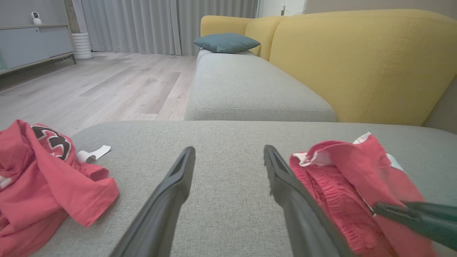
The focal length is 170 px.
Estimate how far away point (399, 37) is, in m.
0.486
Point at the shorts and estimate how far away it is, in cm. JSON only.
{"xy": [332, 178], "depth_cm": 19.3}
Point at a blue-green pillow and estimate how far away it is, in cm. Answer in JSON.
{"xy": [226, 41], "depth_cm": 156.5}
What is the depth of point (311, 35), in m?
0.904
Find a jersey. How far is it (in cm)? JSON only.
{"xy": [46, 178], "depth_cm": 18.3}
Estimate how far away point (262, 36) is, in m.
1.643
